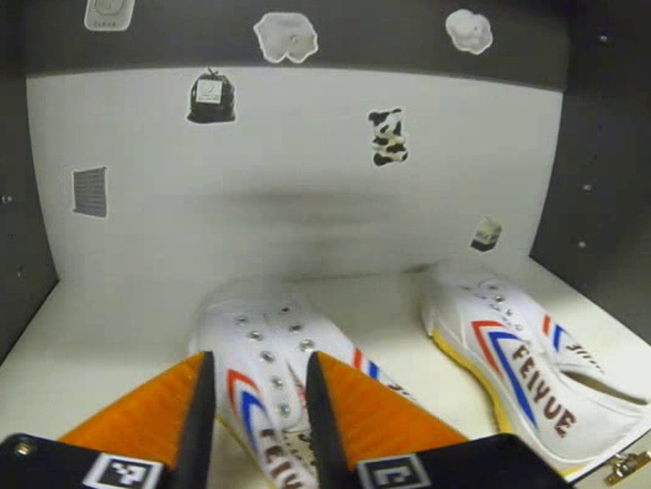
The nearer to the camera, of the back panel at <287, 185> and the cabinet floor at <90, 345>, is the cabinet floor.
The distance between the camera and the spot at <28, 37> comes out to 18.9 centimetres.
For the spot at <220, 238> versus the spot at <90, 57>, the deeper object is the spot at <220, 238>.
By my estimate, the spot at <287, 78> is 26.0 centimetres from the camera.
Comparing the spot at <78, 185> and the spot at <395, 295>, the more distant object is the spot at <395, 295>.
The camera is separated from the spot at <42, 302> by 26.4 centimetres.
